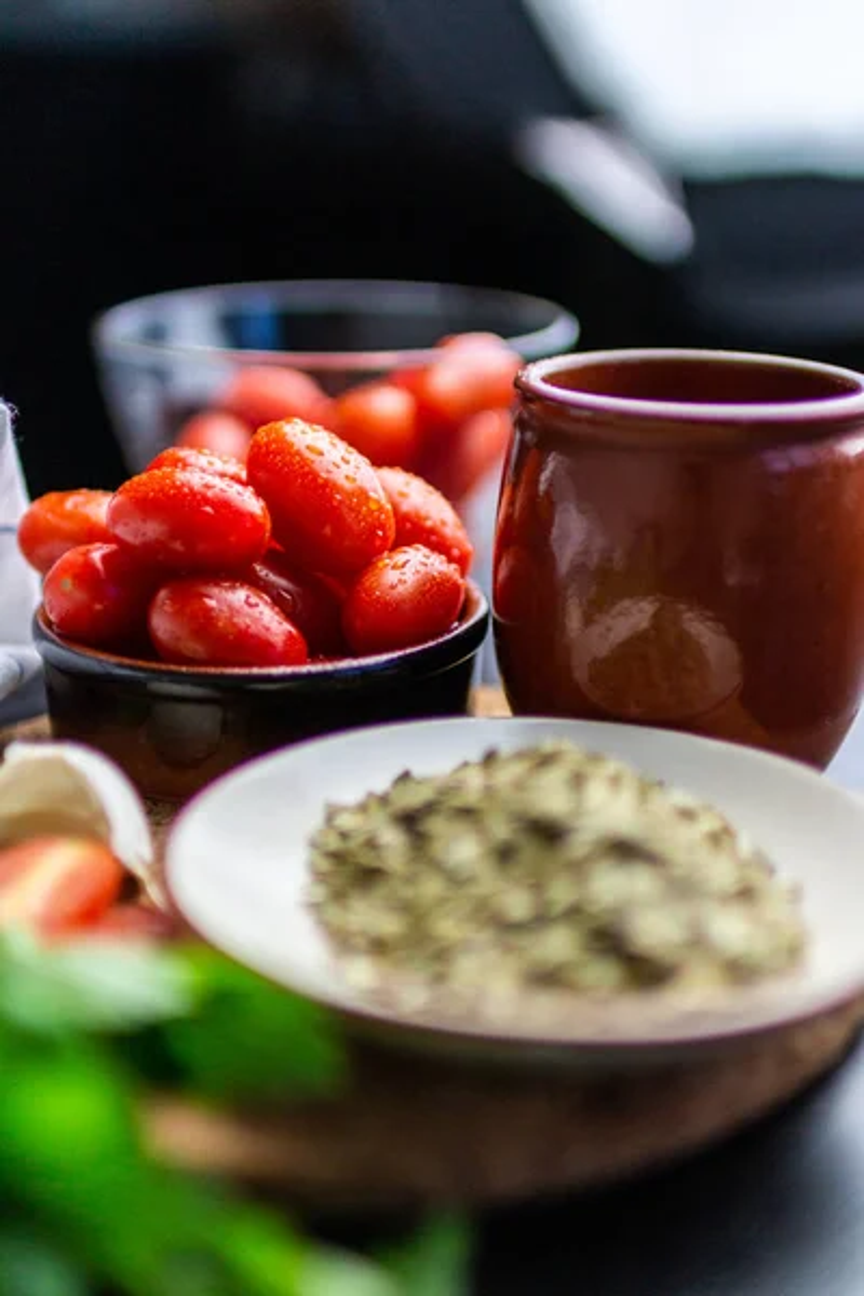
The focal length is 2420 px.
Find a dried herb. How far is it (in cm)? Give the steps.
Location: (549, 882)
Opposite edges: (316, 860), (795, 903)
Apparent size = sqrt((795 - 316)**2 + (903 - 860)**2) = 481 px
Physical size ~ 9.1 cm
Depth = focal length * physical size / apparent size = 2420 * 9.1 / 481 = 45.8 cm
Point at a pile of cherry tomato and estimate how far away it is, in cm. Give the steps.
Location: (251, 554)
Opposite edges: (27, 558), (467, 549)
Apparent size = sqrt((467 - 27)**2 + (558 - 549)**2) = 440 px
Physical size ~ 10.0 cm
Depth = focal length * physical size / apparent size = 2420 * 10.0 / 440 = 55.0 cm
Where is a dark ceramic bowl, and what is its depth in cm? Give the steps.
Location: (243, 703)
Opposite edges: (52, 724), (471, 677)
Apparent size = sqrt((471 - 52)**2 + (724 - 677)**2) = 422 px
Physical size ~ 9.4 cm
Depth = focal length * physical size / apparent size = 2420 * 9.4 / 422 = 53.9 cm
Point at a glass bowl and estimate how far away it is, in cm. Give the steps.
Location: (297, 335)
Opposite edges: (98, 366), (569, 314)
Apparent size = sqrt((569 - 98)**2 + (366 - 314)**2) = 474 px
Physical size ~ 15.4 cm
Depth = focal length * physical size / apparent size = 2420 * 15.4 / 474 = 78.6 cm
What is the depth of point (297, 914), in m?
0.464
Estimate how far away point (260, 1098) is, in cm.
42.3
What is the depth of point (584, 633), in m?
0.549
